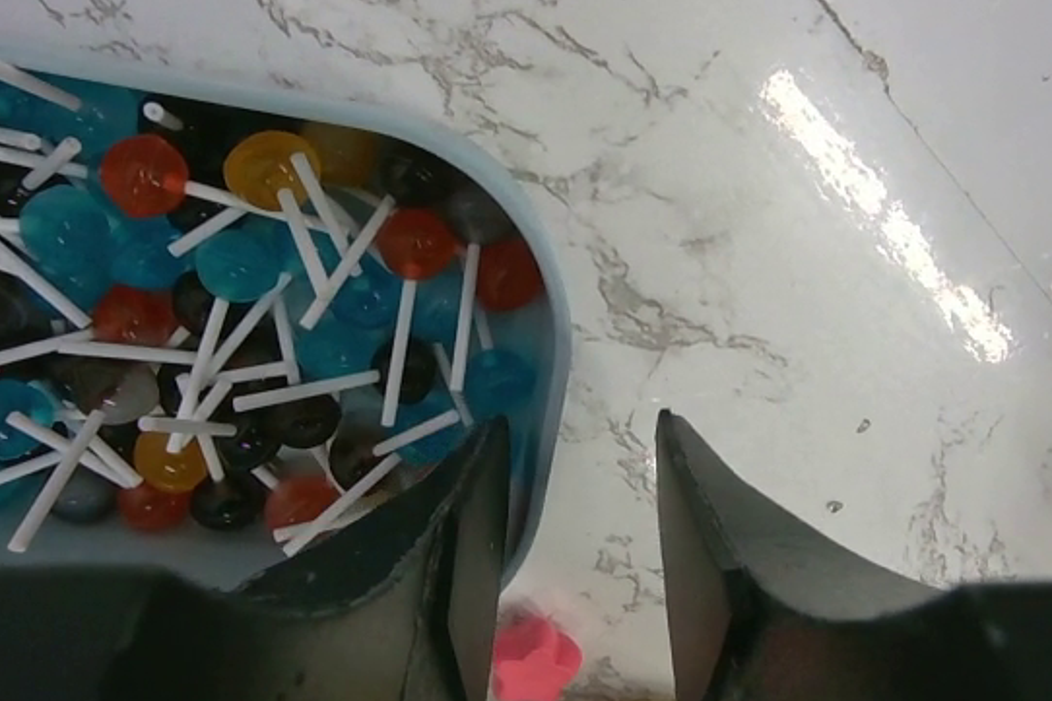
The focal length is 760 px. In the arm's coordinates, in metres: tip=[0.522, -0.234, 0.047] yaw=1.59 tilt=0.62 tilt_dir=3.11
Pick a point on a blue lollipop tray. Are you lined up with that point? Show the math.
Blue lollipop tray: at (214, 558)
Where the gripper would land if lowered vertically: (577, 383)
Error right in the picture: about -0.080 m
Error up in the picture: about -0.032 m
Picture right, in the arm's axes = (cos(yaw), sin(yaw)) = (cos(1.59), sin(1.59)) = (-0.019, 1.000)
Picture up, in the arm's axes = (-sin(yaw), cos(yaw)) = (-1.000, -0.019)
Move = error right * picture right + error up * picture up = -0.080 * (-0.019, 1.000) + (-0.032) * (-1.000, -0.019) = (0.034, -0.079) m
New position = tip + move = (0.522, -0.234) + (0.034, -0.079) = (0.556, -0.313) m
Length of the move = sqrt(0.034^2 + (-0.079)^2) = 0.086 m
Lined up (within 0.02 m)? 0.086 >= 0.02, so no
